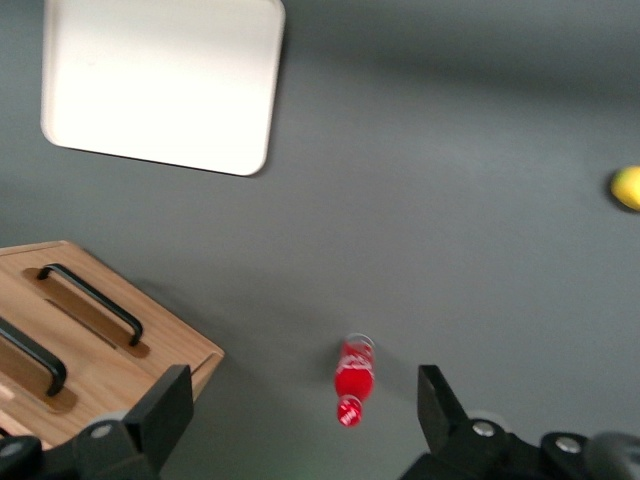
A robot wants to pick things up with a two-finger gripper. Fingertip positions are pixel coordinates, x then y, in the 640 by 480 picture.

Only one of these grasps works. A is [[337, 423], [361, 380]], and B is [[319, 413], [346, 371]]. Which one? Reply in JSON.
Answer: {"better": "A", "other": "slips"}

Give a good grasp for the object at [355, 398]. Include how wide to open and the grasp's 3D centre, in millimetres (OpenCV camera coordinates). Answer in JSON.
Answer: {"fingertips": [[327, 383], [377, 416]], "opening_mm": 74, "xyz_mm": [35, 200, 480]}

